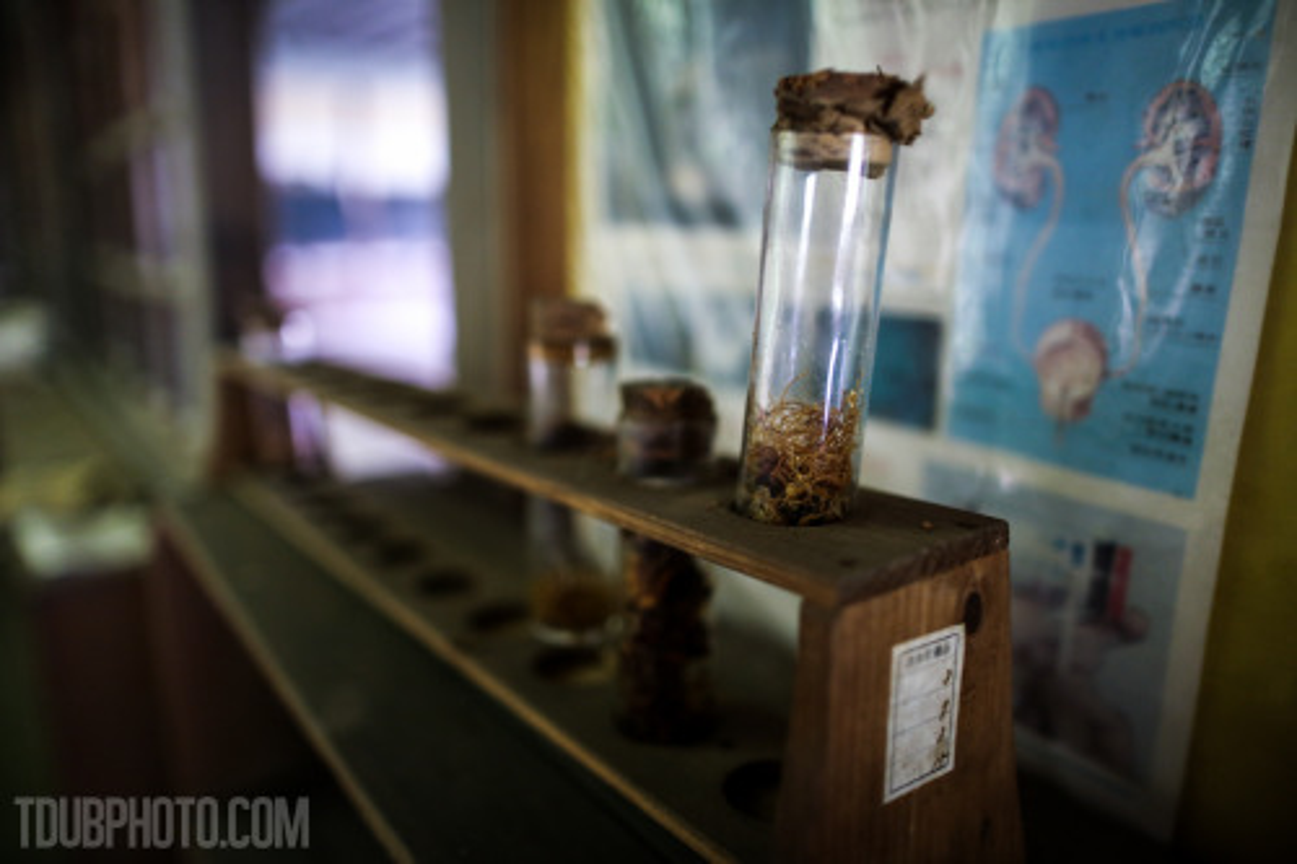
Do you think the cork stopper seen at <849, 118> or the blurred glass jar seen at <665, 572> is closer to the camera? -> cork stopper
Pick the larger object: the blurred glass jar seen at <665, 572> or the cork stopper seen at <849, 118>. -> blurred glass jar
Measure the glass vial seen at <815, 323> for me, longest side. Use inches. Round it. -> 5
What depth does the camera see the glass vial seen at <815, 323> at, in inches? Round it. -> 13
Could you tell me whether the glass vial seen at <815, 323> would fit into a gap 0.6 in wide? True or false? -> False
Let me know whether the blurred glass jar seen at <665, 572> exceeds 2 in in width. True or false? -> False
